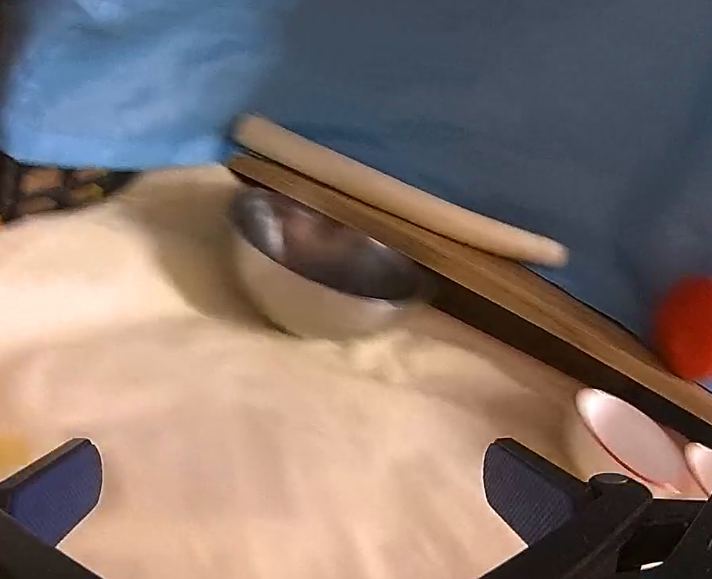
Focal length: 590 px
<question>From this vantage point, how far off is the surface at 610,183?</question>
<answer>39.5 cm</answer>
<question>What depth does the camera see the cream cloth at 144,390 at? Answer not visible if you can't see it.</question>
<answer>22.7 cm</answer>
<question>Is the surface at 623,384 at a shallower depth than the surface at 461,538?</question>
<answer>no</answer>
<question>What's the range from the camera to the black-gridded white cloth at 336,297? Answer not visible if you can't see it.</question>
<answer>not visible</answer>
